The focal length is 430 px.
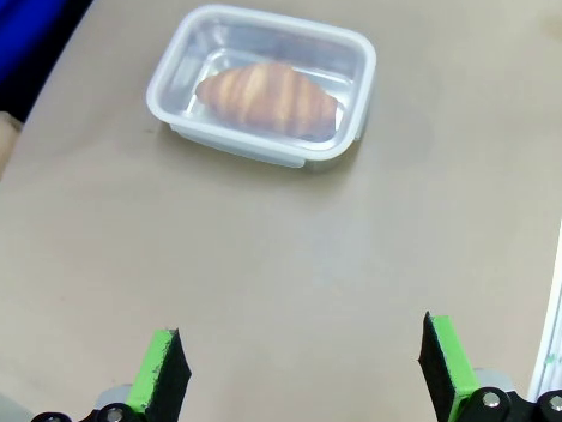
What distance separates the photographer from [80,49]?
1.545 ft

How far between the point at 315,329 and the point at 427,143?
0.680 ft

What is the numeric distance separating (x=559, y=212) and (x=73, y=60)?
22.52 inches

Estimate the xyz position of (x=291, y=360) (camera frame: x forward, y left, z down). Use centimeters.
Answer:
(36.5, -0.9, 13.0)

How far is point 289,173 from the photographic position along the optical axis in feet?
1.341

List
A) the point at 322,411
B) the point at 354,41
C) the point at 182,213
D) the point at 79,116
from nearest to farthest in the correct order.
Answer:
the point at 322,411 → the point at 354,41 → the point at 182,213 → the point at 79,116

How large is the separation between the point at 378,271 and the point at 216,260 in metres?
0.146

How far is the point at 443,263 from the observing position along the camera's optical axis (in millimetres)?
377

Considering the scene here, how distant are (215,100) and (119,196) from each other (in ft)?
0.442

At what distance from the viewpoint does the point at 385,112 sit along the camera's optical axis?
41.9 centimetres

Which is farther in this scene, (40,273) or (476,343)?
(40,273)

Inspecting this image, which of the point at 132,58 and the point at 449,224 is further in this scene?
the point at 132,58

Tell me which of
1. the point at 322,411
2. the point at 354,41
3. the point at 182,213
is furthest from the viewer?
the point at 182,213

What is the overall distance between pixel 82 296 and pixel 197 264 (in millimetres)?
124

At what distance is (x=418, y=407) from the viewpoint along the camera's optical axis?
0.346 m

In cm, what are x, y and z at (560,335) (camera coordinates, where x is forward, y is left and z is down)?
(47.6, -36.6, 16.5)

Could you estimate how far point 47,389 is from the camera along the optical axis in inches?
14.68

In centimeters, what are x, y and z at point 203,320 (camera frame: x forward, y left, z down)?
(38.0, 7.0, 9.8)

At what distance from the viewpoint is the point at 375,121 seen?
41.7cm

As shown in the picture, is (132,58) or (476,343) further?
(132,58)

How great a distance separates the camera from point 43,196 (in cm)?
42.5

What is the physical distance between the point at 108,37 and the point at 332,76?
0.904 feet

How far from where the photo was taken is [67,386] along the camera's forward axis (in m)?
0.372
